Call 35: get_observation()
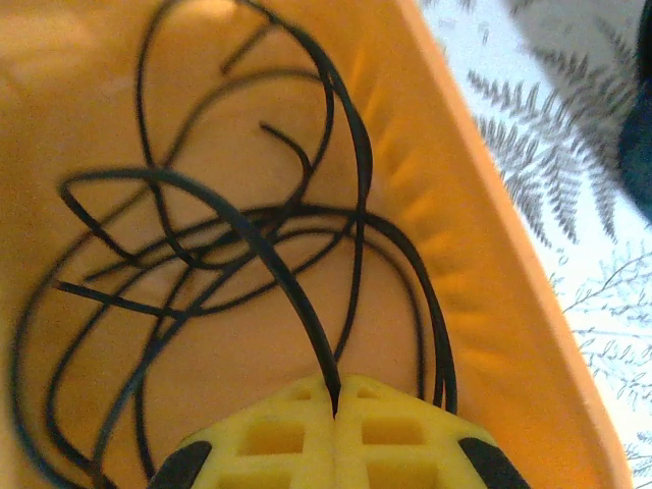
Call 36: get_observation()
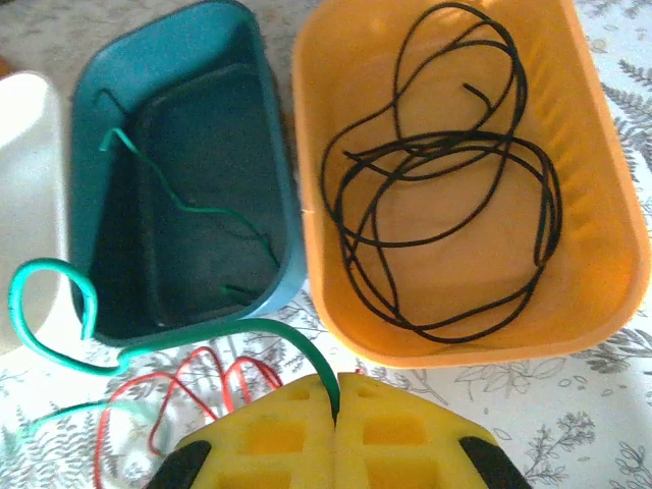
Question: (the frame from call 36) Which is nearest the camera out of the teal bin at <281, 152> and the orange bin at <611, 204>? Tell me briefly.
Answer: The orange bin is the nearer one.

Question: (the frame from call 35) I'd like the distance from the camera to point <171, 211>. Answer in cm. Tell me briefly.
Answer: Close to 16.7 centimetres.

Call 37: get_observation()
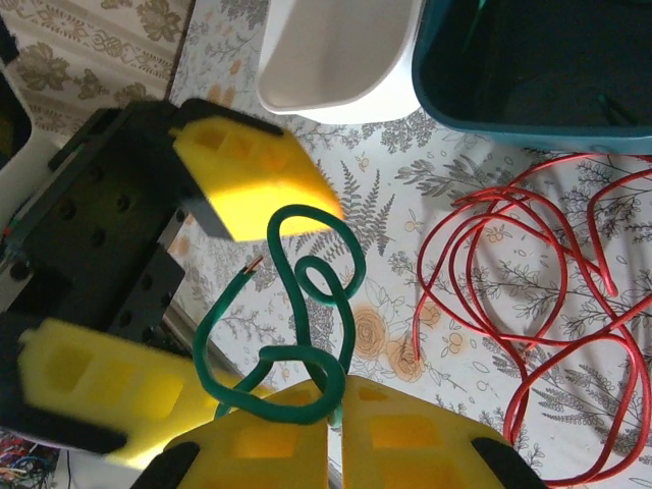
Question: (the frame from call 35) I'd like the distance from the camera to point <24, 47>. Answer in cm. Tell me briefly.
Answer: Maybe 14.3 centimetres.

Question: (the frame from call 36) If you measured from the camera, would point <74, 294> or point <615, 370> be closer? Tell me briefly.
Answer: Point <615, 370> is nearer.

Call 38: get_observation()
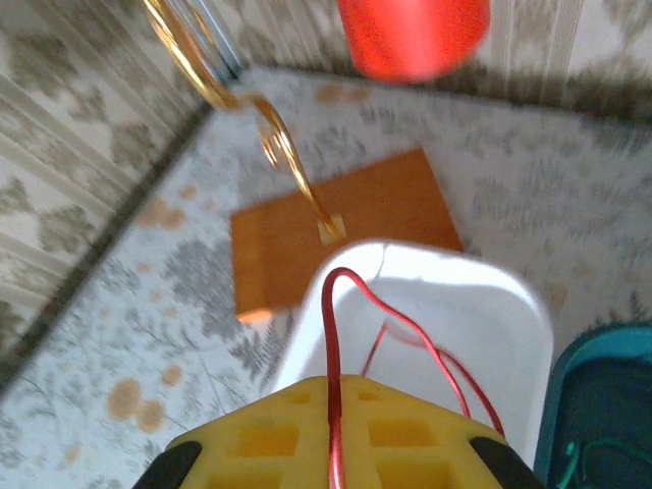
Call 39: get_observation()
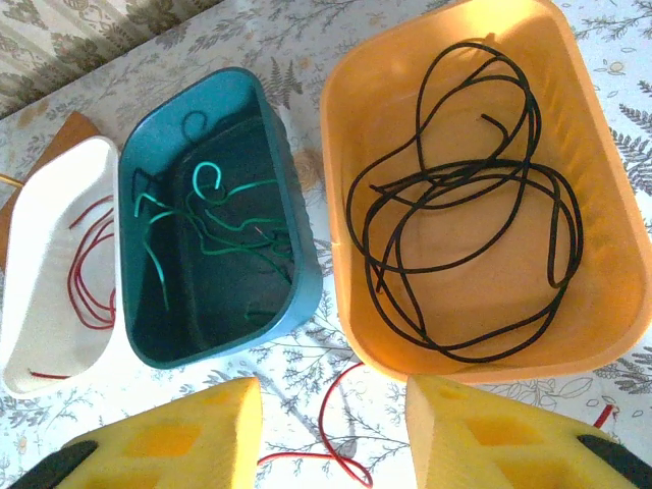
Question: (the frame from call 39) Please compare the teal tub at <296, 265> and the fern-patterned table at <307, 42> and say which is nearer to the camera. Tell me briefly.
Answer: The teal tub, by the look of it.

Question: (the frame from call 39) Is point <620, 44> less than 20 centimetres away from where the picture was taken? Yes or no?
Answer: No.

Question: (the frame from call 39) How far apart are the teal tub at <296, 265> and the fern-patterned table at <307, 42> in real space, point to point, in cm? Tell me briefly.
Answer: Roughly 26.5 centimetres in a straight line.

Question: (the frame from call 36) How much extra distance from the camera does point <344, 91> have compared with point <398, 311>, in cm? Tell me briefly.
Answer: Just about 6.0 centimetres.

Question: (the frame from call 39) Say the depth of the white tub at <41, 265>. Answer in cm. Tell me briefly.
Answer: It's 42.7 centimetres away.

